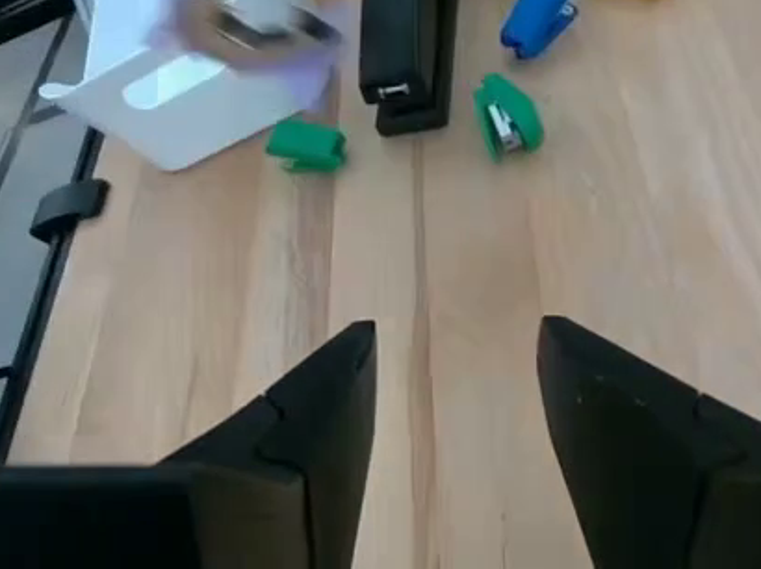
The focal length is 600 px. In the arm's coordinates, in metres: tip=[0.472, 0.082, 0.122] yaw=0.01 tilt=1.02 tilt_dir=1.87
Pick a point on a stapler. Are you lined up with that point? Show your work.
Stapler: at (411, 13)
Where the gripper would land if it went straight down: (575, 479)
Offset right in the image ≈ -0.035 m
Offset up in the image ≈ 0.199 m
Image right, in the arm's axes = (cos(yaw), sin(yaw)) = (cos(0.01), sin(0.01)) = (1.000, 0.010)
Image up, in the arm's axes = (-sin(yaw), cos(yaw)) = (-0.010, 1.000)
Move = offset right · image right + offset up · image up = -0.035 · (1.000, 0.010) + 0.199 · (-0.010, 1.000) = (-0.037, 0.199) m
Goal = tip + move = (0.472, 0.082) + (-0.037, 0.199) = (0.435, 0.281) m
Distance to move = √((-0.037)² + 0.199²) = 0.202 m
Lined up (within 0.02 m)? 0.202 ≥ 0.02, so no
